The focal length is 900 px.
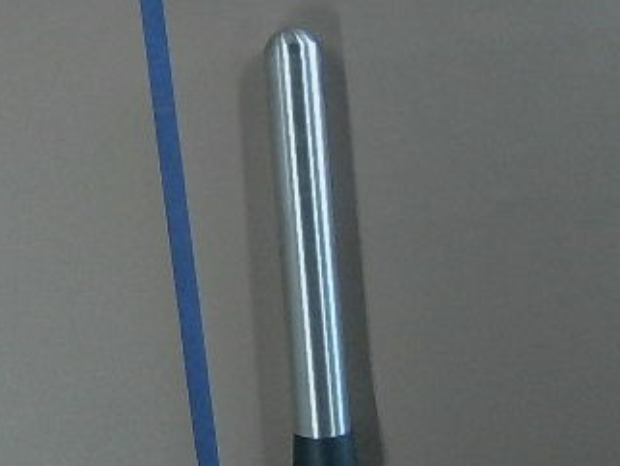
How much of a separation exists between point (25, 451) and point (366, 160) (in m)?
0.20

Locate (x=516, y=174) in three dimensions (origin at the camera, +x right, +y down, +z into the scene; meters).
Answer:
(0.091, -0.026, 0.406)

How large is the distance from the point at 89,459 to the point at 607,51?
0.29 metres

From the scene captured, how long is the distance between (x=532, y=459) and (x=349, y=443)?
0.286 ft

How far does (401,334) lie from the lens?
0.41m

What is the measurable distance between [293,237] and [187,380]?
0.08 m

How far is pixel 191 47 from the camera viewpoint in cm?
38.6

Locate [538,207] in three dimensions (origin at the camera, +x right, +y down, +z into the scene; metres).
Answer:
(0.100, -0.012, 0.408)

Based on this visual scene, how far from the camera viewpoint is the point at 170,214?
0.39m

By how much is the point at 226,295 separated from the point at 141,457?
83 mm

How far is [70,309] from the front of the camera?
394 mm

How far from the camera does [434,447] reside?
416 millimetres

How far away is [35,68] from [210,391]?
6.44 inches

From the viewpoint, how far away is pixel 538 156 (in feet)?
1.33

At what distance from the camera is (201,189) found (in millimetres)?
393

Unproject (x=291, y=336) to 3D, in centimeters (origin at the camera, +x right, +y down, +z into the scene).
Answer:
(-0.8, 4.4, 39.0)

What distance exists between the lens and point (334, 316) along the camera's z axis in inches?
15.39

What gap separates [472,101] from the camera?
40.0 centimetres
